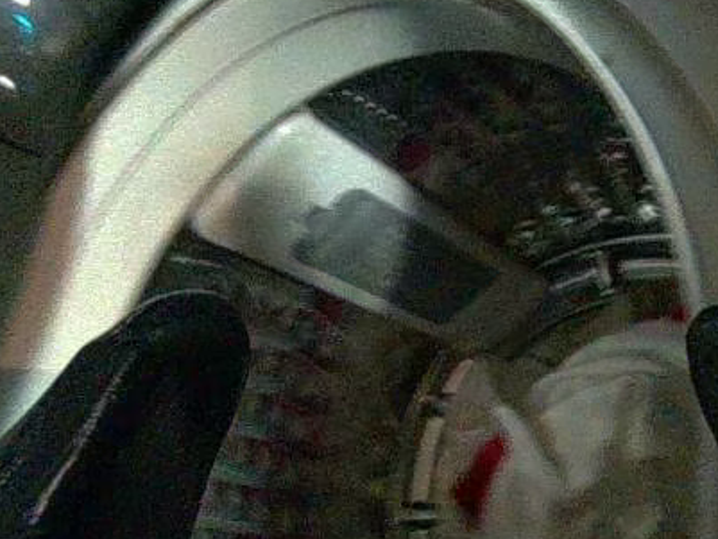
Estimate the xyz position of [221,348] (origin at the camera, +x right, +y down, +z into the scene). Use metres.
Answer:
(-0.017, 0.010, 0.090)

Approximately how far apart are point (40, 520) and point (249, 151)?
12.74 inches

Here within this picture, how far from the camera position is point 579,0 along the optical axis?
0.585 feet

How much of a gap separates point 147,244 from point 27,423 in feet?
0.971

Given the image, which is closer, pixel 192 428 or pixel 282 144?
pixel 192 428

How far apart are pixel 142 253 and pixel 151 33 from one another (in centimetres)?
10.3

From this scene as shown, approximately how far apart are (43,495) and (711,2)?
161 millimetres

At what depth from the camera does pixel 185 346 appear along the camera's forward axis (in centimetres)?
7.9

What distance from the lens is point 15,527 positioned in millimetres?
62

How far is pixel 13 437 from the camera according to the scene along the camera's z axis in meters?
0.070

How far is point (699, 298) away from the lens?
0.126 metres

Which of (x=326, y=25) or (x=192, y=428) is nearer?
(x=192, y=428)

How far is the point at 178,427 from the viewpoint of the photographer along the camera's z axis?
0.251 ft

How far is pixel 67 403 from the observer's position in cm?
7.0

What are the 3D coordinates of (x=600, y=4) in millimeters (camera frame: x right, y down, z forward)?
(60, -65, 173)

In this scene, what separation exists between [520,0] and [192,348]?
0.532 feet

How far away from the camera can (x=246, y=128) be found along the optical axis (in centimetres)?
34.8

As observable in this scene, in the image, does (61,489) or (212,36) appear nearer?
(61,489)

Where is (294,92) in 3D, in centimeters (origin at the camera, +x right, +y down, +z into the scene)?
(-2.9, -8.2, 33.4)

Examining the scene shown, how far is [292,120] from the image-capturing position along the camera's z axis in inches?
14.92

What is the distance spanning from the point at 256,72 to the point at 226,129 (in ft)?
0.106
